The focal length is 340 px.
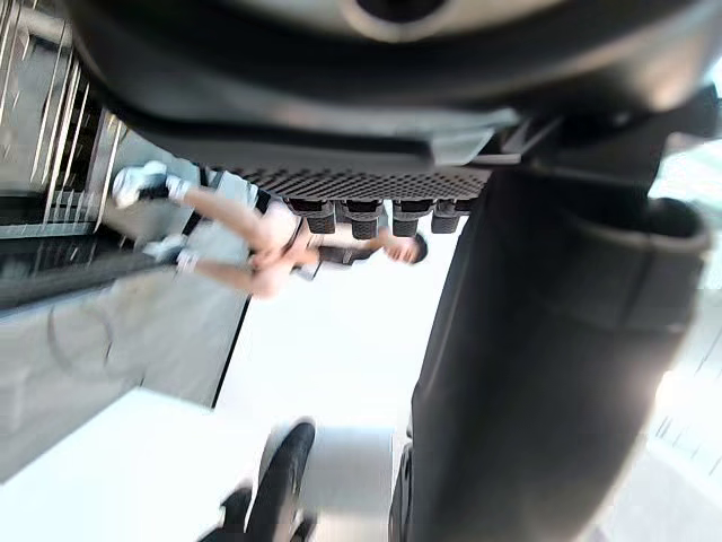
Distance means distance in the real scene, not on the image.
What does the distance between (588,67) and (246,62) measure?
0.04 m

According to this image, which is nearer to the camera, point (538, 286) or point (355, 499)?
point (538, 286)

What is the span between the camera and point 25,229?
1.508 ft

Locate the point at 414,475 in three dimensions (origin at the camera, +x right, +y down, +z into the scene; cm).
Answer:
(0.8, 4.0, 7.3)

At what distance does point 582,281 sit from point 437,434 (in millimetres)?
38

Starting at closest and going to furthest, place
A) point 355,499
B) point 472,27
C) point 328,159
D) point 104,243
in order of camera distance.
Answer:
1. point 472,27
2. point 328,159
3. point 355,499
4. point 104,243

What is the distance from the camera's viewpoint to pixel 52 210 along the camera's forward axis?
495mm

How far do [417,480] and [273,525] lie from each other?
40 millimetres

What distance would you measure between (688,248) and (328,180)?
64mm

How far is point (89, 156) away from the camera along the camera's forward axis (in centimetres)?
52.7

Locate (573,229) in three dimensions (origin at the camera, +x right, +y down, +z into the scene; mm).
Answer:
(26, -8, 45)

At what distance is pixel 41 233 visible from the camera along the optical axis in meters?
0.48

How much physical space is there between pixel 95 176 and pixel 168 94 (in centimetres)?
67.4

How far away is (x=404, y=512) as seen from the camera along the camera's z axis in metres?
0.08

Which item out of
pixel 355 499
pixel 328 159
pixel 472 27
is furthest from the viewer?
pixel 355 499

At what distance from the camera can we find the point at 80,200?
53.0 centimetres

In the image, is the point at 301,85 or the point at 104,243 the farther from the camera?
the point at 104,243

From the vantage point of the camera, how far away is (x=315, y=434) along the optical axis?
0.352 feet

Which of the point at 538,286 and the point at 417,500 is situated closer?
the point at 538,286

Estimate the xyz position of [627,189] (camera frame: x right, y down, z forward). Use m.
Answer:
(0.033, -0.013, 0.044)

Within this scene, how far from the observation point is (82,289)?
435 millimetres

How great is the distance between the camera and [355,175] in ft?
0.23
